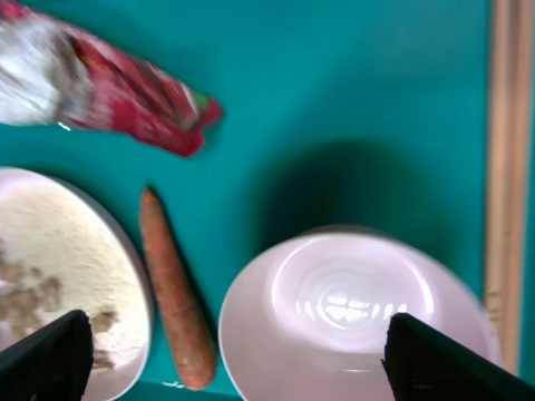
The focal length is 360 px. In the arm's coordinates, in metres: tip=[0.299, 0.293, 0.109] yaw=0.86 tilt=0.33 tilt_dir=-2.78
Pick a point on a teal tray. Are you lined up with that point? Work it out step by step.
Teal tray: pixel (343, 78)
Going straight down, the gripper lands at: (299, 208)
Error right in the picture ≈ 0.019 m
Error up in the picture ≈ 0.069 m
Picture right, in the arm's axes = (cos(yaw), sin(yaw)) = (cos(0.86), sin(0.86)) = (0.652, 0.758)
Picture up, in the arm's axes = (-sin(yaw), cos(yaw)) = (-0.758, 0.652)
Move = error right × picture right + error up × picture up = 0.019 × (0.652, 0.758) + 0.069 × (-0.758, 0.652) = (-0.040, 0.059) m
Goal = tip + move = (0.299, 0.293) + (-0.040, 0.059) = (0.259, 0.352) m
Length of the move = √((-0.040)² + 0.059²) = 0.071 m
Lined up (within 0.02 m)? 0.071 ≥ 0.02, so no
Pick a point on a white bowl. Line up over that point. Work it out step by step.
White bowl: pixel (315, 295)
Going straight down, the gripper lands at: (299, 208)
Error right in the picture ≈ 0.013 m
Error up in the picture ≈ -0.046 m
Picture right, in the arm's axes = (cos(yaw), sin(yaw)) = (cos(0.86), sin(0.86)) = (0.652, 0.758)
Picture up, in the arm's axes = (-sin(yaw), cos(yaw)) = (-0.758, 0.652)
Move = error right × picture right + error up × picture up = 0.013 × (0.652, 0.758) + (-0.046) × (-0.758, 0.652) = (0.043, -0.020) m
Goal = tip + move = (0.299, 0.293) + (0.043, -0.020) = (0.342, 0.273) m
Length of the move = √(0.043² + (-0.020)²) = 0.047 m
Lined up to begin with (within 0.02 m)? 0.047 ≥ 0.02, so no
